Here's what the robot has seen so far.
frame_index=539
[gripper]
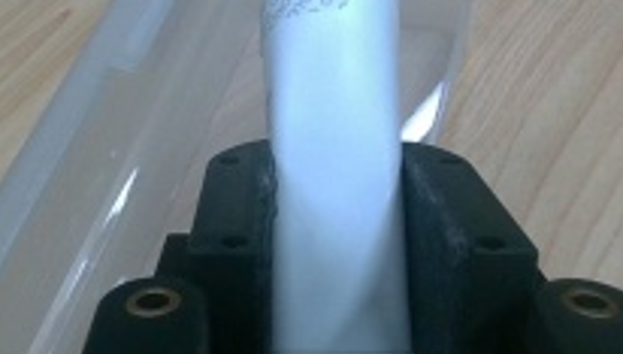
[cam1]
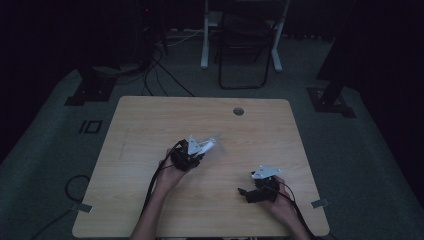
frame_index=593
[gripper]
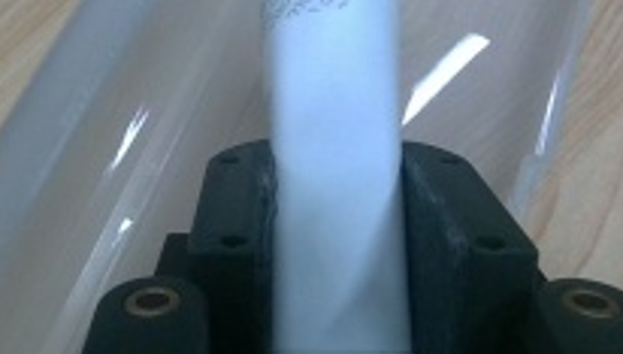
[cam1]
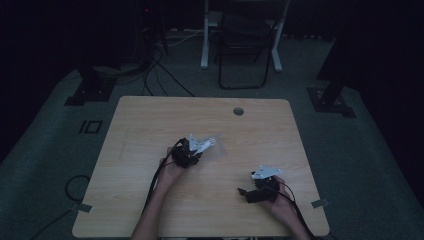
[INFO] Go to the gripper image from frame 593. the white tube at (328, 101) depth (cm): 9.7
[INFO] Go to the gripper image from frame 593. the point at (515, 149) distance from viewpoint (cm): 14.7
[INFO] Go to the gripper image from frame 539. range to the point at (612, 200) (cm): 17.4
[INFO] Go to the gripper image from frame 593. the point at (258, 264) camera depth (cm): 7.9
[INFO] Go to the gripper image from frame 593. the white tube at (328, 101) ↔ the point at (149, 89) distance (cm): 8.2
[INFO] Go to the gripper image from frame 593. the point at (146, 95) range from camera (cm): 16.5
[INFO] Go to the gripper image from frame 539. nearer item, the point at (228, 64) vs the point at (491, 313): point at (491, 313)
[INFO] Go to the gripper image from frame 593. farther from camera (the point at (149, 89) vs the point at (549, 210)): point at (149, 89)
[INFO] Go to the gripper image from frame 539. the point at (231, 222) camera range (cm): 8.2
